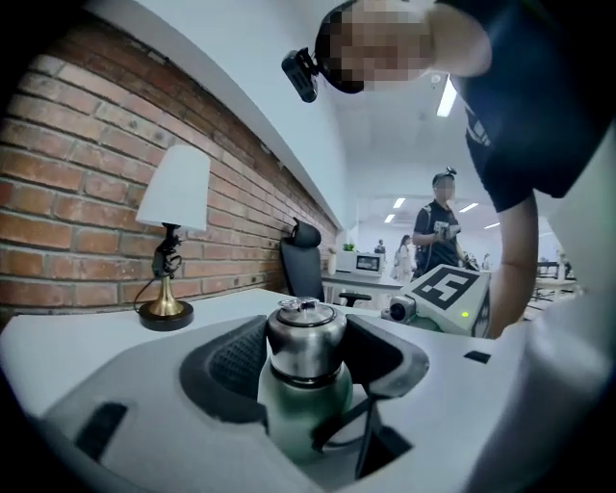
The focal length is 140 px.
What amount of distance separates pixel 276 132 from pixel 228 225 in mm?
464

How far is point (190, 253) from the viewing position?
0.380m

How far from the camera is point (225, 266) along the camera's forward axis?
511 millimetres

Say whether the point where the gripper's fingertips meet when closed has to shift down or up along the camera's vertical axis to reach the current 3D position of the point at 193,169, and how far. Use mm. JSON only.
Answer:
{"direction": "up", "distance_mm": 226}

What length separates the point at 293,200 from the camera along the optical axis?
1042mm

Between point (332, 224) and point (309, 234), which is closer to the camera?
point (309, 234)

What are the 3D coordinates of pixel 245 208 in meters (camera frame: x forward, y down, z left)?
(0.615, -0.170, 0.278)

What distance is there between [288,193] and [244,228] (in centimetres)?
48.8

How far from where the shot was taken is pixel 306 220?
1295 mm

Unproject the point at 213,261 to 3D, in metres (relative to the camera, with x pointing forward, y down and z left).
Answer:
(0.461, 0.055, 0.335)

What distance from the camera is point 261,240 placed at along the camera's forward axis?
0.715 meters

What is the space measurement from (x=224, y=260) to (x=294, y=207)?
2.248ft

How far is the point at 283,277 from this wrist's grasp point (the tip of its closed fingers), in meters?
0.824

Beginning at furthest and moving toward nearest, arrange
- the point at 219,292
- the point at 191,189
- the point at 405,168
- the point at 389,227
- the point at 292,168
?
the point at 389,227, the point at 405,168, the point at 292,168, the point at 219,292, the point at 191,189

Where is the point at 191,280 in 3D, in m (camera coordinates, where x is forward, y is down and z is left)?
(0.377, 0.109, 0.365)

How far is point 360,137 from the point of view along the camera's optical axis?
2.263m

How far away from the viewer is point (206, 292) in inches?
16.75

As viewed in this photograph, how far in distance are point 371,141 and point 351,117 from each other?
63.3 centimetres

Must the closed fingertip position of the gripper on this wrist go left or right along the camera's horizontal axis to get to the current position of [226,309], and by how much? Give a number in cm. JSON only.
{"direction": "left", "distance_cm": 26.1}

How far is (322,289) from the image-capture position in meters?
1.021

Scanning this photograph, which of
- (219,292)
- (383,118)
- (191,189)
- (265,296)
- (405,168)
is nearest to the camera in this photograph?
(191,189)

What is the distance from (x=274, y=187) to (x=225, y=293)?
632mm

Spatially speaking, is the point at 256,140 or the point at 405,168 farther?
the point at 405,168

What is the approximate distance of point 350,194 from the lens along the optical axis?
2590mm

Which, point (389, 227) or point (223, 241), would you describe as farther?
point (389, 227)

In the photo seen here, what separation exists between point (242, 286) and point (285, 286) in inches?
14.75

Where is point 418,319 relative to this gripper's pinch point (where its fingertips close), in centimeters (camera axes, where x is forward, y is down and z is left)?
(0.1, 1.7, -9.8)
